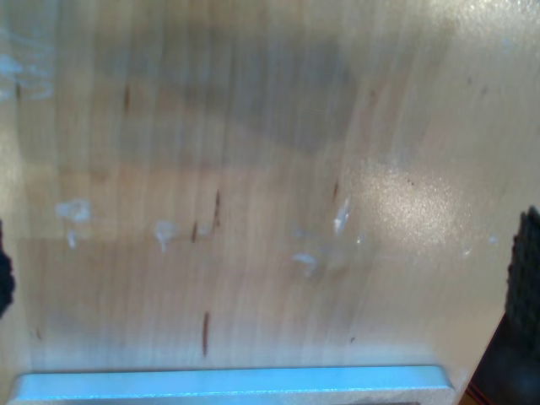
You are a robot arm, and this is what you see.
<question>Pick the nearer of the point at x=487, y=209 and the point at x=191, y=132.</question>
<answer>the point at x=191, y=132</answer>
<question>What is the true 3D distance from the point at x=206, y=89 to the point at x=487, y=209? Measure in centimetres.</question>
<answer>8.2 cm</answer>
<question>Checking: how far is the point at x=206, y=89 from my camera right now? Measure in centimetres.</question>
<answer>11.0 cm</answer>
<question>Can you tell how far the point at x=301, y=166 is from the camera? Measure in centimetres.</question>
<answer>12.3 cm</answer>
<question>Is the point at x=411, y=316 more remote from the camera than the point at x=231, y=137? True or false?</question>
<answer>true</answer>
